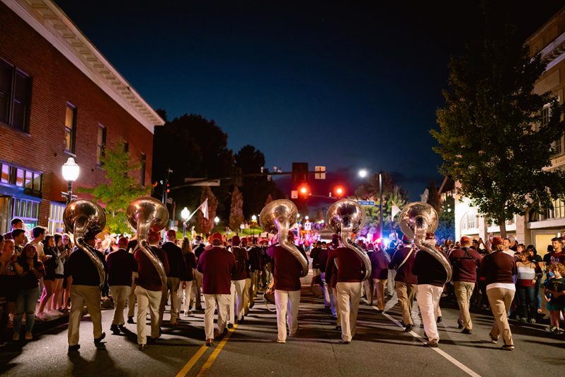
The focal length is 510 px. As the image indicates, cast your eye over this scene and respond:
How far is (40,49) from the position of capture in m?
18.9

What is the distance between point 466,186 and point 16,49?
61.4 feet

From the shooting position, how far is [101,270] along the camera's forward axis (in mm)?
8884

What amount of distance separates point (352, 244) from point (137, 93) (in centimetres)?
2188

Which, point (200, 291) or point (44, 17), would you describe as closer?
point (200, 291)

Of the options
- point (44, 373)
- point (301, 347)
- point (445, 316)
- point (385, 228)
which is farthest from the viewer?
point (385, 228)

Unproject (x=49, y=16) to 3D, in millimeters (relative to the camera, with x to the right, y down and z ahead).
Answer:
(-8759, -6446, 19027)

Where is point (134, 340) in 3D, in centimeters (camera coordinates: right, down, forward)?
(-278, 286, 956)

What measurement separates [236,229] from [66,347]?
210 ft

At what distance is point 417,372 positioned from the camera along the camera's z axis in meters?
7.23

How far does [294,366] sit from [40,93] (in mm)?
15986

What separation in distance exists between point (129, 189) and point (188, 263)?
10.5 metres

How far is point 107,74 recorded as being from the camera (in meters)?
25.0

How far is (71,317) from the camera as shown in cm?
856

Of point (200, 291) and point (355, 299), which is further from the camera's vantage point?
point (200, 291)

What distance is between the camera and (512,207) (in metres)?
22.2

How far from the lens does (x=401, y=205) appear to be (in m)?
65.2

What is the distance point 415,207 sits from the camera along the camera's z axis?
10.8m

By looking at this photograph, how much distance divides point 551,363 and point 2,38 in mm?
17467

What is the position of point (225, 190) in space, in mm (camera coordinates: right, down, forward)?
(-7739, 241, 68812)

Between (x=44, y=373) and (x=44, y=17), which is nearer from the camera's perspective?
(x=44, y=373)

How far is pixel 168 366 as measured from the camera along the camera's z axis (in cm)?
750

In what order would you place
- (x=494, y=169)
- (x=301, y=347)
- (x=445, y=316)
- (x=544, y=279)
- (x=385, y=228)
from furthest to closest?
(x=385, y=228), (x=494, y=169), (x=544, y=279), (x=445, y=316), (x=301, y=347)
